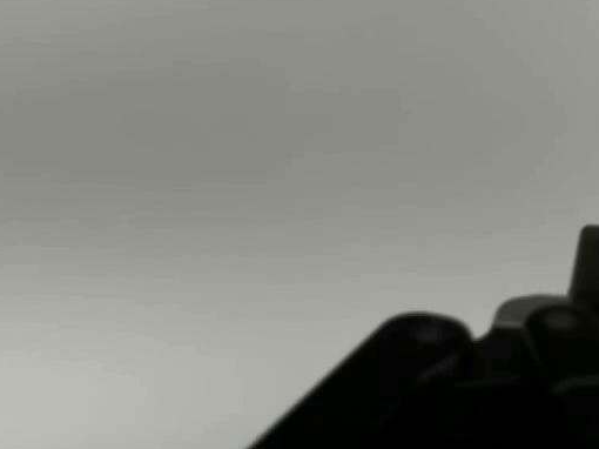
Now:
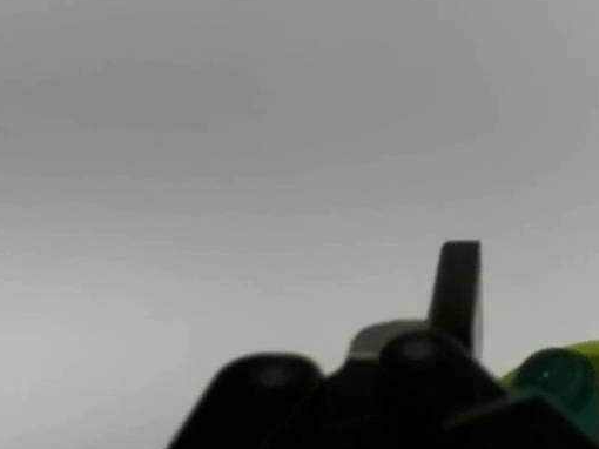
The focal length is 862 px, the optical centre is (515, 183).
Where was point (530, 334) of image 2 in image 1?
hidden
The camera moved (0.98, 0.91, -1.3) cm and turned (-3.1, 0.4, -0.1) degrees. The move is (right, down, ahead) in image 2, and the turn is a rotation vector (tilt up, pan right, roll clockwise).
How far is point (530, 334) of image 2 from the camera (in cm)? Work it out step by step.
Same point in image 1: hidden, so can't triangulate
Depth: about 28.8 cm
